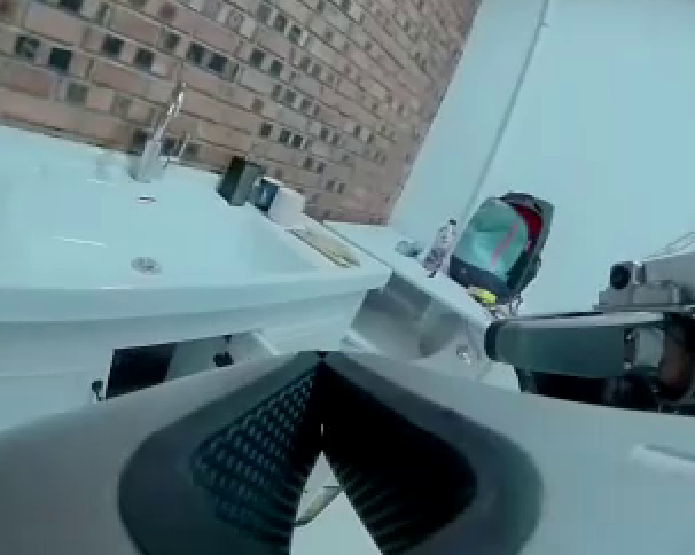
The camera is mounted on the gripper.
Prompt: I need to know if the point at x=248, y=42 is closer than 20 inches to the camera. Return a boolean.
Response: False

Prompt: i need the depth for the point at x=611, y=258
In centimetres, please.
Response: That's 138.4 centimetres.

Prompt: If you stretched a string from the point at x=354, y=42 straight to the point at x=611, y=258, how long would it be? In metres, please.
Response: About 1.434 metres apart.

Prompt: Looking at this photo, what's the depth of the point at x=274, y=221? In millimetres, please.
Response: It's roughly 975 millimetres from the lens.

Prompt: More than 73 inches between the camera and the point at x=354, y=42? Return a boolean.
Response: False

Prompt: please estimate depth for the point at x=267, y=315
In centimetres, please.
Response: 67.7 centimetres from the camera.

